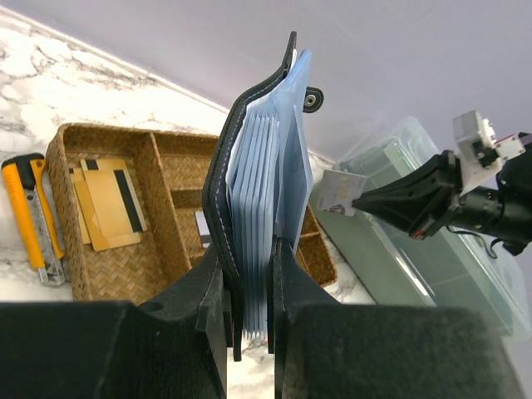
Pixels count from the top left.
Any idea how wide the pale silvery credit card is? Use centimetres. Roughly is fine.
5 cm
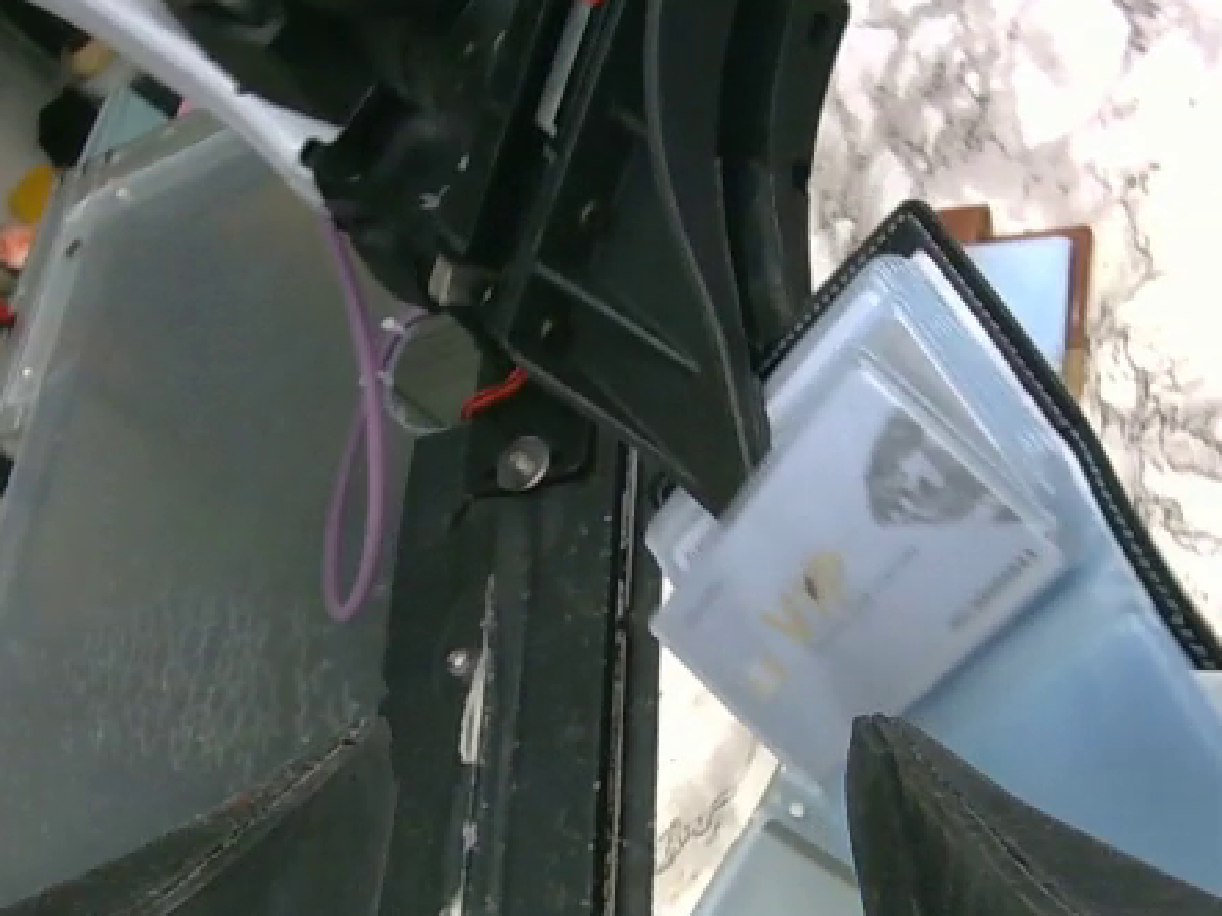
Any idea how wide the silvery credit card located at (870, 558) is? Use centimetres. Roughly is fine.
6 cm
